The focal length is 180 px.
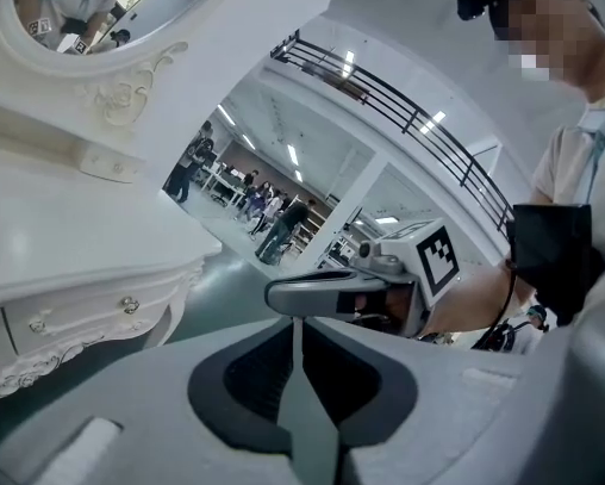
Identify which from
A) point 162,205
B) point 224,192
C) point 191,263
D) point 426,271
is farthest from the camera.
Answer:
point 224,192

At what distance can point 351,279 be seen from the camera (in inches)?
6.48

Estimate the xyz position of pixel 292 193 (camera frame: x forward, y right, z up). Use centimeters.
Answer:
(455.1, -26.6, 127.1)

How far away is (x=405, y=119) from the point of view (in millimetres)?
2230

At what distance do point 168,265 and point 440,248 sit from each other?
1.320 feet

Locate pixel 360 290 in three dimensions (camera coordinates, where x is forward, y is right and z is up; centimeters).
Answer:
(14.6, 4.8, -4.1)

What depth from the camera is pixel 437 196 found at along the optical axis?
85.55 inches

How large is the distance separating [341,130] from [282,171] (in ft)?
8.034

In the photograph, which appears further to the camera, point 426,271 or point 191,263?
point 191,263

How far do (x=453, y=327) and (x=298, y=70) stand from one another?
3479 millimetres

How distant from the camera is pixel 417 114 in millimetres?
2218

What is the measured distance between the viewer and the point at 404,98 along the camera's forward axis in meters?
2.197

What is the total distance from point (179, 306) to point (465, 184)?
365.2 centimetres

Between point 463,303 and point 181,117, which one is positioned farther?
point 181,117

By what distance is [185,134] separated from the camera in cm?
58.0

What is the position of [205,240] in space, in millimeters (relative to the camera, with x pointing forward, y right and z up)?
(472, -273, 4)

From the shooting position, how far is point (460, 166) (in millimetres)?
2258

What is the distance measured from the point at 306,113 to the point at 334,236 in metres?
2.069

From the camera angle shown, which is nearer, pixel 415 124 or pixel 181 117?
pixel 181 117

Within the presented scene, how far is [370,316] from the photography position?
15.0 centimetres

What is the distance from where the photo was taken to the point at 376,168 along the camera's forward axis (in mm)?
2228

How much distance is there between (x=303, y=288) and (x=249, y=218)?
14.578 feet

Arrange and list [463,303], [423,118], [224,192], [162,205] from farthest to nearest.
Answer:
[224,192]
[423,118]
[162,205]
[463,303]
